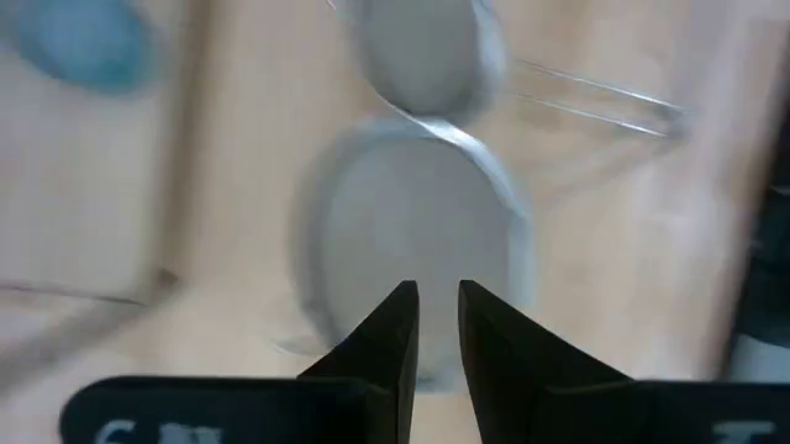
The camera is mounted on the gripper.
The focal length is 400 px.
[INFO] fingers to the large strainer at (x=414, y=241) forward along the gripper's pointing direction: 7 inches
